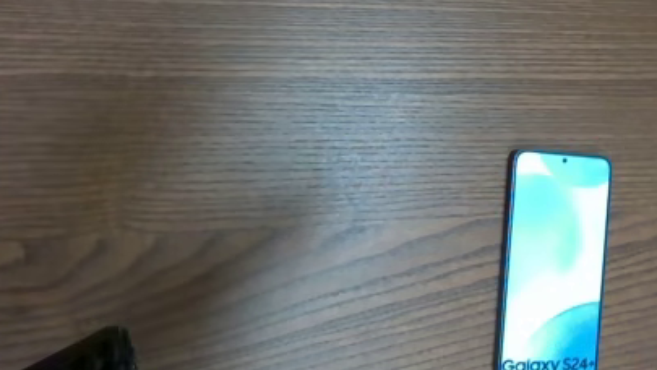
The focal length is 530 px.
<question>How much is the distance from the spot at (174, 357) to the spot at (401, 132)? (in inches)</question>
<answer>Looks like 7.4 inches.</answer>
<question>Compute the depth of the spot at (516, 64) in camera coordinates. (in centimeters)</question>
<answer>Close to 34.0 centimeters.</answer>
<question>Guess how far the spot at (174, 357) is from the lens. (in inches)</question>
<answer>It's 12.5 inches away.</answer>
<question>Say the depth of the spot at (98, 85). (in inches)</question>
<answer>Its depth is about 12.0 inches.</answer>
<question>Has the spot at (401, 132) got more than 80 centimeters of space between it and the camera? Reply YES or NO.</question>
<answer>NO</answer>
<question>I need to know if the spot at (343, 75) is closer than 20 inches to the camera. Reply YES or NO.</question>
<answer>YES</answer>
